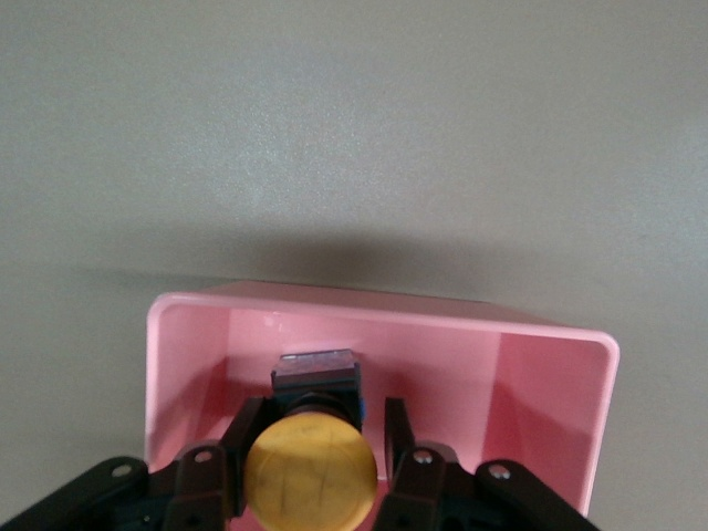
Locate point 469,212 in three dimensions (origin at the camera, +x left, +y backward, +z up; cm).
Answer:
(-5.1, -19.5, 2.5)

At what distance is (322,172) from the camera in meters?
0.188

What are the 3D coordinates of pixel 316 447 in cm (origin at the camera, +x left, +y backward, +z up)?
(1.1, -12.2, -5.2)

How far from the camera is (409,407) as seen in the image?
0.205 m

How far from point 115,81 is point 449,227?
156mm

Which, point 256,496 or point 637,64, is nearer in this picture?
point 256,496

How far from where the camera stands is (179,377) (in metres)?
0.141

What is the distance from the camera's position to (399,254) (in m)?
0.195

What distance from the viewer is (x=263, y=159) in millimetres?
186

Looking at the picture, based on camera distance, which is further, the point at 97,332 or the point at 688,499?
the point at 688,499

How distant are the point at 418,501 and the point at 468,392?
12.0 centimetres

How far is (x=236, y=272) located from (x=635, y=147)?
192mm

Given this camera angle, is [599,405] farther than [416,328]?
No

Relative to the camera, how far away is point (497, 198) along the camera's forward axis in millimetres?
195

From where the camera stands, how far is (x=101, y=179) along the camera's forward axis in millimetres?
182

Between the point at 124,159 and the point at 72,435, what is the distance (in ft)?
0.422

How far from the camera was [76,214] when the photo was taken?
184 mm

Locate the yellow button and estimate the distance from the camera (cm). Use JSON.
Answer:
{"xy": [310, 470], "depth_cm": 12.0}

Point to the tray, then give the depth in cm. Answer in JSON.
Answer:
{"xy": [541, 387], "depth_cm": 16.7}
